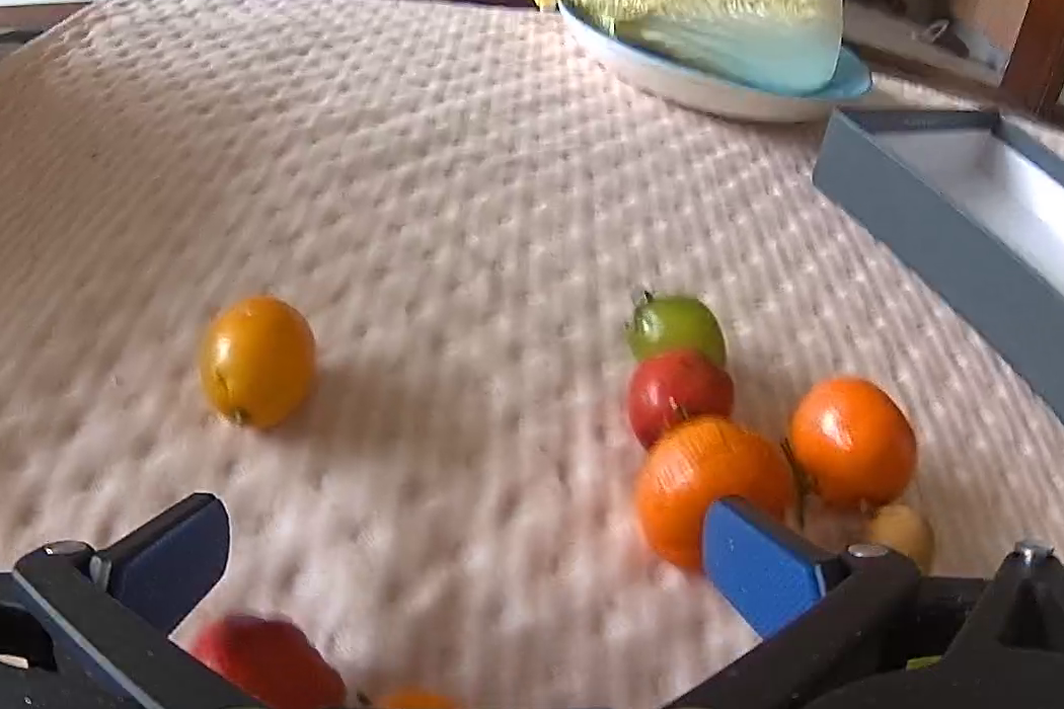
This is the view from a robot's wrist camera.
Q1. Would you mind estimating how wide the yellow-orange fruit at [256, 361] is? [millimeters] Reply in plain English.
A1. The real-world width of the yellow-orange fruit at [256, 361] is close to 32 millimeters.

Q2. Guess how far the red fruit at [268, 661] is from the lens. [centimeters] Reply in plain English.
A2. The distance from the camera to the red fruit at [268, 661] is 12.8 centimeters.

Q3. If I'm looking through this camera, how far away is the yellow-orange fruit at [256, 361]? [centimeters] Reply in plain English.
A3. From the lens, the yellow-orange fruit at [256, 361] is about 19.2 centimeters away.

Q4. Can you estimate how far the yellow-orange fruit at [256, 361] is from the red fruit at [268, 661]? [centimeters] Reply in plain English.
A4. Taking depth into account, the red fruit at [268, 661] and the yellow-orange fruit at [256, 361] are 8.5 centimeters apart.

